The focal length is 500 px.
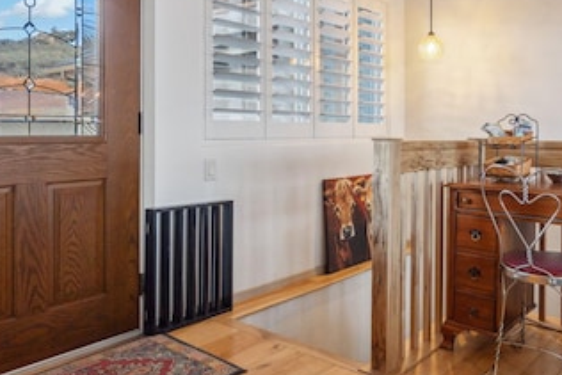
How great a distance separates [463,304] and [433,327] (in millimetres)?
357

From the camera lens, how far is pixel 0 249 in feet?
8.48

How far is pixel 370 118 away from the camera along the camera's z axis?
421cm

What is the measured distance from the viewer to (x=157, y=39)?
288cm

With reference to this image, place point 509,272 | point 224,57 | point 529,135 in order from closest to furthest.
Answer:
point 509,272 < point 529,135 < point 224,57

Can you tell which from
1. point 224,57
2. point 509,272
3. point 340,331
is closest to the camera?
point 509,272

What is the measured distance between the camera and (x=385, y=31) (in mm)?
4227

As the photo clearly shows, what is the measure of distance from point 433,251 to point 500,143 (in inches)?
28.6

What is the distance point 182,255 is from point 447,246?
1480 mm

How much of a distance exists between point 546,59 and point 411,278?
2.08 metres

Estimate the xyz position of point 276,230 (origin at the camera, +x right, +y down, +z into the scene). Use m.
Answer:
(0.00, 0.28, 3.55)

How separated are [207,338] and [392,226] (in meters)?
1.22

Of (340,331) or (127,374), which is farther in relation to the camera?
(340,331)

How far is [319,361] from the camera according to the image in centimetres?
261

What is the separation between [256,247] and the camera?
11.3 ft

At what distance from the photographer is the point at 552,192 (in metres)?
2.17

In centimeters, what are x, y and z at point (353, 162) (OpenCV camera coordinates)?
(60, -21, 404)

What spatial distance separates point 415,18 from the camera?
4308 millimetres

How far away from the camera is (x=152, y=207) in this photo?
296 cm

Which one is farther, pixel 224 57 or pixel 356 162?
pixel 356 162

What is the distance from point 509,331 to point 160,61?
244cm

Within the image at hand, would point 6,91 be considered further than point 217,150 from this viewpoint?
No

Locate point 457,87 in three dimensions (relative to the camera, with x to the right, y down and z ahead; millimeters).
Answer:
(1525, -855, 4022)
